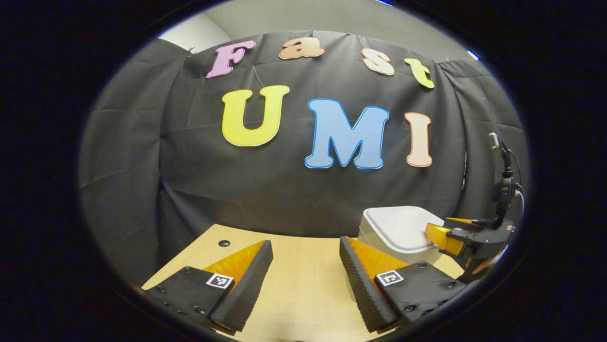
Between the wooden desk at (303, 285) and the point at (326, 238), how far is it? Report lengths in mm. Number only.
357
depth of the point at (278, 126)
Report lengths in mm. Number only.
653
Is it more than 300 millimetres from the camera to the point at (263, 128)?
yep
